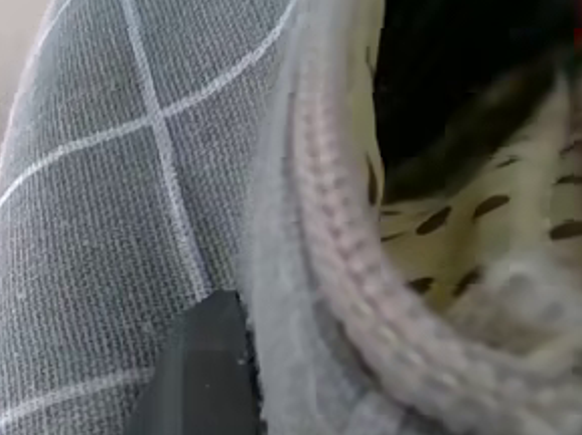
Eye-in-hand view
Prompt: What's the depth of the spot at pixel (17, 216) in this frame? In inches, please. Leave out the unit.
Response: 4.5

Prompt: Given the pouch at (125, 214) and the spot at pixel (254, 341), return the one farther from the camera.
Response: pouch at (125, 214)

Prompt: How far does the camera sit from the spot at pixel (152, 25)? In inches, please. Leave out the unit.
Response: 5.0

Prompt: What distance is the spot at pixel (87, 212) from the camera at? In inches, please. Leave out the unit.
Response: 4.3

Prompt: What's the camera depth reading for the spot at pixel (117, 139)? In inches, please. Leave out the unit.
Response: 4.6

